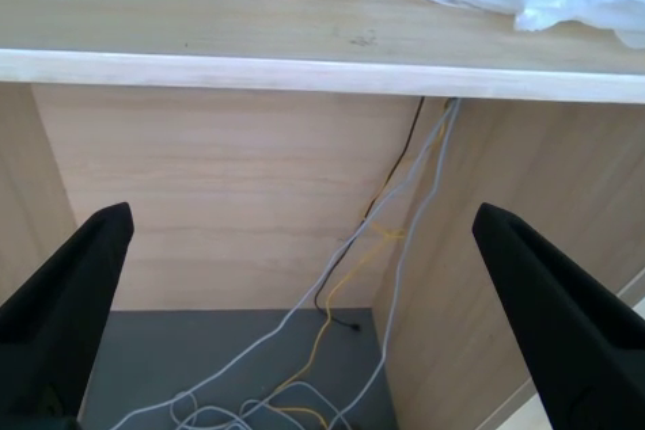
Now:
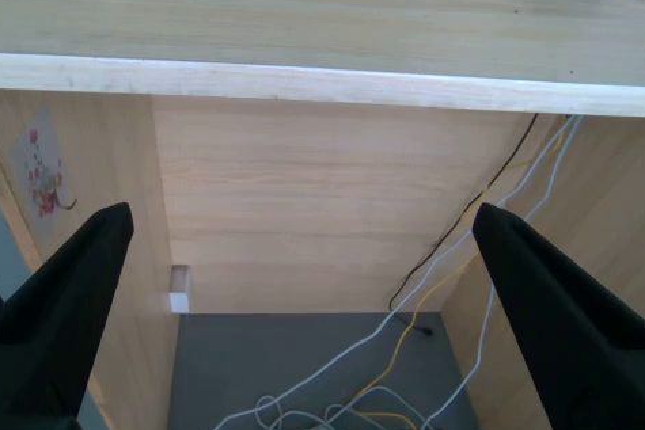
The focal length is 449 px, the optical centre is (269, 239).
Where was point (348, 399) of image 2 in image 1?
[266, 394]
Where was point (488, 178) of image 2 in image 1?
[386, 171]
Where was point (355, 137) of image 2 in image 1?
[241, 131]
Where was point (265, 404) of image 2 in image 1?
[175, 398]
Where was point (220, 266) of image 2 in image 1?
[137, 261]
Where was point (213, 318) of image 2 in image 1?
[140, 312]
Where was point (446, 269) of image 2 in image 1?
[366, 264]
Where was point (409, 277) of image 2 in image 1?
[331, 272]
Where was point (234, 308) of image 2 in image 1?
[161, 303]
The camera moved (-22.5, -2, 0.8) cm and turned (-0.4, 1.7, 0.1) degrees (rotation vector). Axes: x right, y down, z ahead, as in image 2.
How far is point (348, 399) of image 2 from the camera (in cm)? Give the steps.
Same point in image 1: (266, 394)
Lens distortion: small
Corrected for the turn = (266, 394) rotated by (0.4, -1.7, -0.1) degrees = (253, 391)
Parallax in x = 253 - 348 = -95 px
Pixels from centre = 253 - 269 = -16 px
Depth = (focal length · move right - pixels from centre · move ahead) / parallax = (449 · (-22.5) - (-16) · 0.8) / (-95) = (-10102.5 - (-12.8)) / (-95) = -10089.7 / (-95) = 106.2 cm
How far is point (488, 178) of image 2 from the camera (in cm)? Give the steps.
Same point in image 1: (386, 171)
Lens distortion: small
Corrected for the turn = (386, 171) rotated by (0.4, -1.7, -0.1) degrees = (372, 168)
Parallax in x = 372 - 488 = -116 px
Pixels from centre = 372 - 269 = 103 px
Depth = (focal length · move right - pixels from centre · move ahead) / parallax = (449 · (-22.5) - 103 · 0.8) / (-116) = (-10102.5 - 82.4) / (-116) = -10184.9 / (-116) = 87.8 cm
